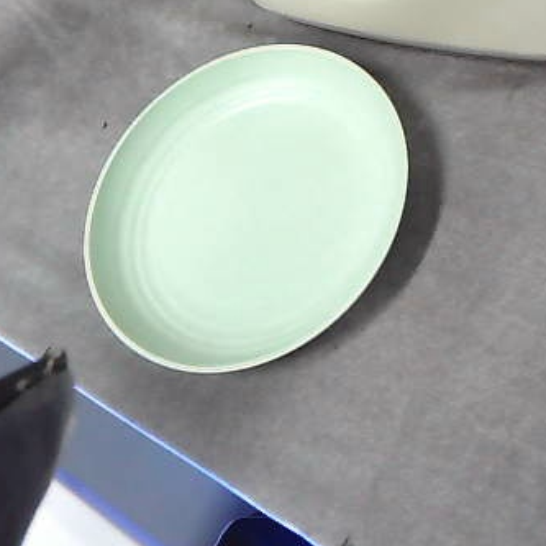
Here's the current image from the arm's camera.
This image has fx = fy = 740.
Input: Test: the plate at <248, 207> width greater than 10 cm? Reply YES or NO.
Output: YES.
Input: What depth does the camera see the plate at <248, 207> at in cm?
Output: About 43.0 cm.
